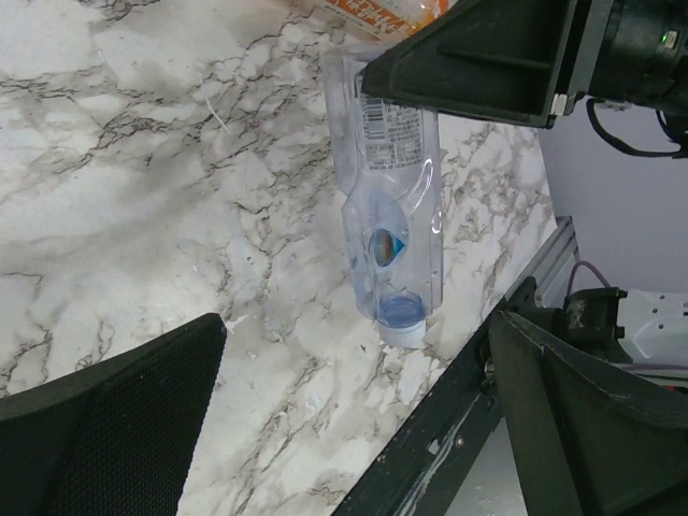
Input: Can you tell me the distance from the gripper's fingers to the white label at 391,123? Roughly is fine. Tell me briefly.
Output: Right now, the white label at 391,123 is 0.11 meters from the gripper tips.
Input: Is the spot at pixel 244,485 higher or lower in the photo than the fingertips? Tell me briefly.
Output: In the photo, the spot at pixel 244,485 appears lower than the fingertips.
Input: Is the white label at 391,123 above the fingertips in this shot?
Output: Yes.
